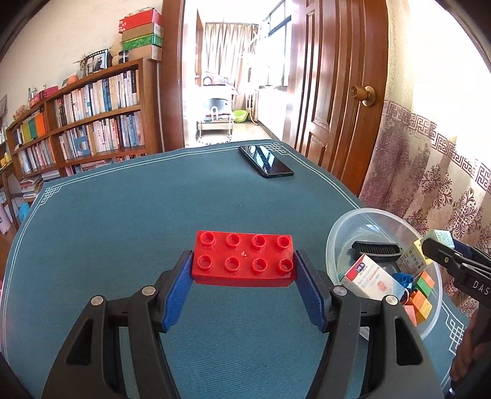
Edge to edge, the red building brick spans 3.3 cm.
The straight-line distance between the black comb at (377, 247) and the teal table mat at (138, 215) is 37.8 cm.
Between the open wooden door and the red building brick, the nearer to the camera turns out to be the red building brick.
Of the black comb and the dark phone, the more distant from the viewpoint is the dark phone.
